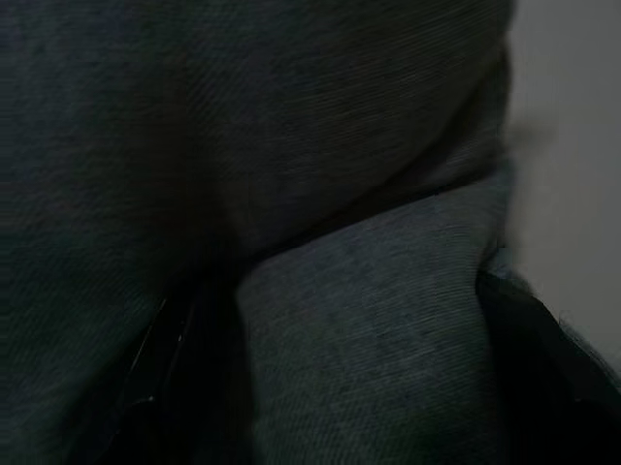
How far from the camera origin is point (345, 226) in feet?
0.311

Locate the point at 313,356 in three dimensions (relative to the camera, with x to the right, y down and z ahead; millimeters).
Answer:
(1, 25, 78)

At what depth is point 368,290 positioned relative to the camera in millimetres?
82

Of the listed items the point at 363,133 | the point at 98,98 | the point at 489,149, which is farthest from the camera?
the point at 489,149

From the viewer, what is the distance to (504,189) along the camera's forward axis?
10.5 cm

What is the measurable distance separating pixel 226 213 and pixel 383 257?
3.5 centimetres

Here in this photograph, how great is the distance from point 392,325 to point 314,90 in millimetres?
46

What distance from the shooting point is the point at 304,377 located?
0.252 feet

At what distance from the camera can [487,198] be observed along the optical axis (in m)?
0.100

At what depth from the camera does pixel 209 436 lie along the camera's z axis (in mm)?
81

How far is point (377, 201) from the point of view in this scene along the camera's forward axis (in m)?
0.094

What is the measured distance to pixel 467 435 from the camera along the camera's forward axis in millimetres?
69

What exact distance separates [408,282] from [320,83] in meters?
0.042

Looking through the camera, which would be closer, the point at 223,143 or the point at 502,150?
the point at 223,143

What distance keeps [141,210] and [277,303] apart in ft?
0.122

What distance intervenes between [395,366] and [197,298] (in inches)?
1.66

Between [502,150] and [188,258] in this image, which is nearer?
[188,258]

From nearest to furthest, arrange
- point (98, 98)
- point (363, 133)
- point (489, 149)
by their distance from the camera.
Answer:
1. point (98, 98)
2. point (363, 133)
3. point (489, 149)

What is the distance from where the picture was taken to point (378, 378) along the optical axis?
2.84 inches

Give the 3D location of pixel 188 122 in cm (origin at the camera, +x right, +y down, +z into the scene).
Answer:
(-2.0, -1.7, 6.4)

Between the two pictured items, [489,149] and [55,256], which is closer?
[55,256]

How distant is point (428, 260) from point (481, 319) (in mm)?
16

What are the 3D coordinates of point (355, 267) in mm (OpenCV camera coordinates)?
(10, 9, 86)
